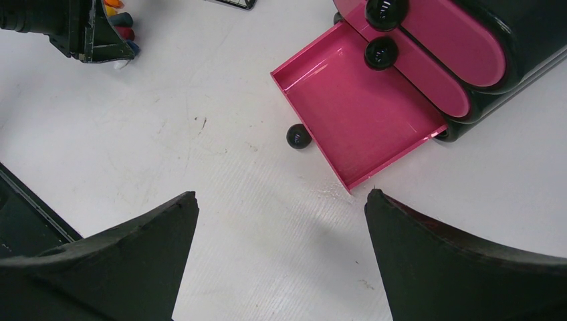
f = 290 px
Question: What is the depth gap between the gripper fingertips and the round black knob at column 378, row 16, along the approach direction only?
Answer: About 13.3 cm.

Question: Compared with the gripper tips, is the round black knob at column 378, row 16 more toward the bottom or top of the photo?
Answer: Top.

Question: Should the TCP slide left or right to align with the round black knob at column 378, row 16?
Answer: Right.

